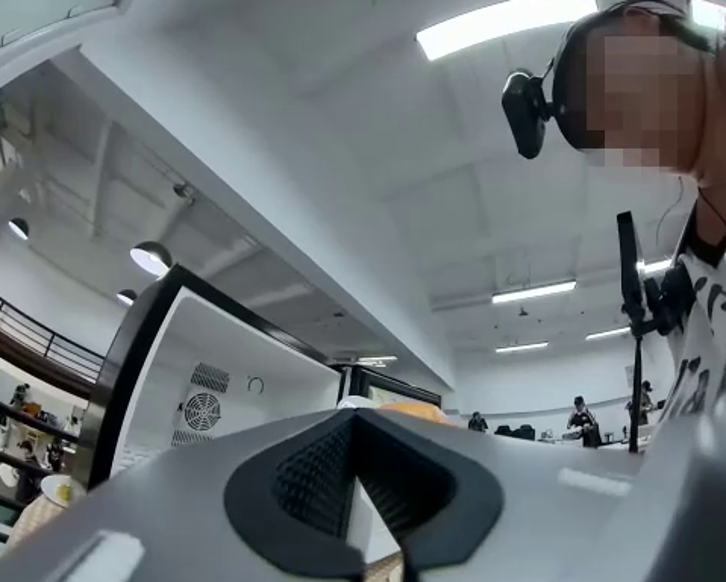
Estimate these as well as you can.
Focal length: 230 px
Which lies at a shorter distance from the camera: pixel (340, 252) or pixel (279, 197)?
pixel (279, 197)
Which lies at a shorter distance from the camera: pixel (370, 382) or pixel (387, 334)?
pixel (370, 382)
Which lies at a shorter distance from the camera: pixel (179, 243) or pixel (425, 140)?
pixel (425, 140)
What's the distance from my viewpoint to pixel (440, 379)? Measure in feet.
16.0
